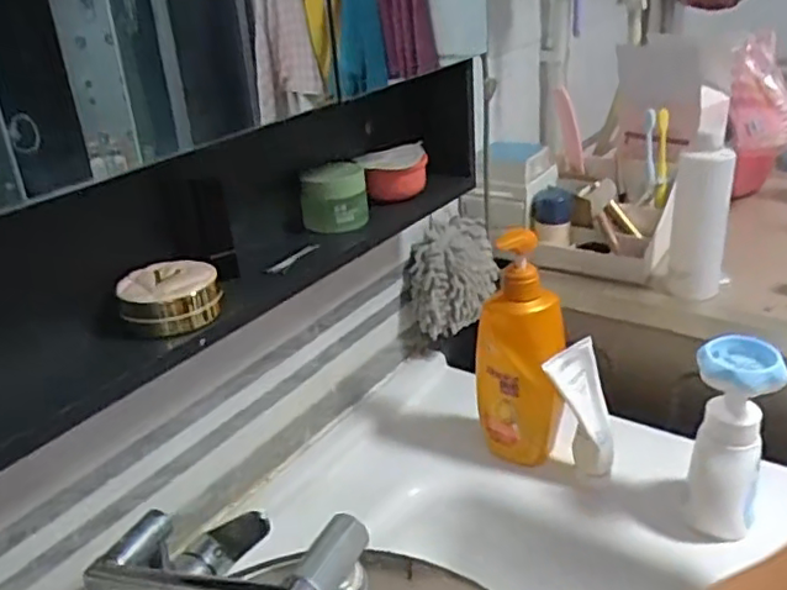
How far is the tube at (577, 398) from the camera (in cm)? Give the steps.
Edge pixels: (568, 346), (598, 476)
Actual size ~ 14.1 cm
Size in the image = sqrt((598 - 568)**2 + (476 - 346)**2) = 133 px
Focal length ~ 720 px
Depth = focal length * actual size / size in the image = 720 * 14.1 / 133 = 76.3 cm
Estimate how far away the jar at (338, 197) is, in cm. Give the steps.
Edge pixels: (335, 162), (335, 234)
Actual size ~ 6.9 cm
Size in the image = 234 - 162 = 72 px
Depth = focal length * actual size / size in the image = 720 * 6.9 / 72 = 69.0 cm
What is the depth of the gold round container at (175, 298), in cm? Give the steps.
Edge pixels: (114, 296), (222, 296)
Actual size ~ 8.0 cm
Size in the image = 222 - 114 = 108 px
Depth = focal length * actual size / size in the image = 720 * 8.0 / 108 = 53.3 cm
